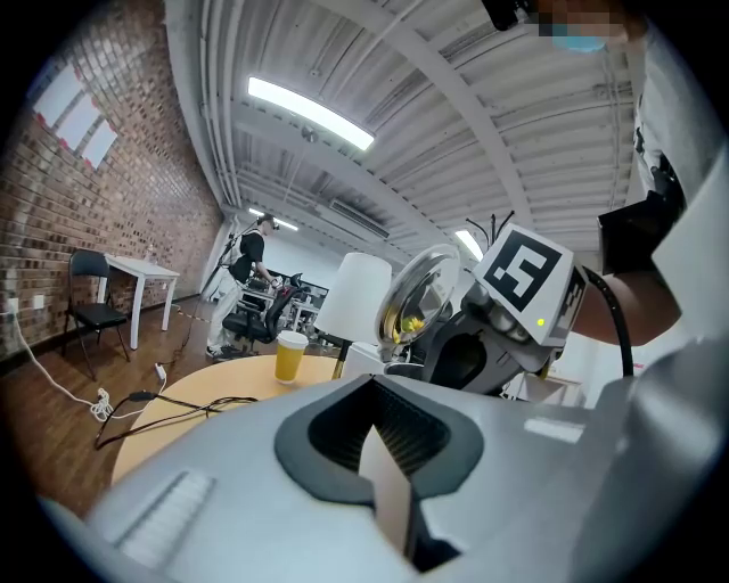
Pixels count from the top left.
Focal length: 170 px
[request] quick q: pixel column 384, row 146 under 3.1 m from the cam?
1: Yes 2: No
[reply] 1: Yes
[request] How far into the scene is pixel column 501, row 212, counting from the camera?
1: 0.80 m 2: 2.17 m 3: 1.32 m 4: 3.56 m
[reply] 2: 2.17 m
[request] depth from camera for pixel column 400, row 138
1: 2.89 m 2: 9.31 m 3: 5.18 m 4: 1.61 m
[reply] 4: 1.61 m
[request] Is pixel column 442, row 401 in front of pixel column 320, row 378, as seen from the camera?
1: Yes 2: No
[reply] 1: Yes
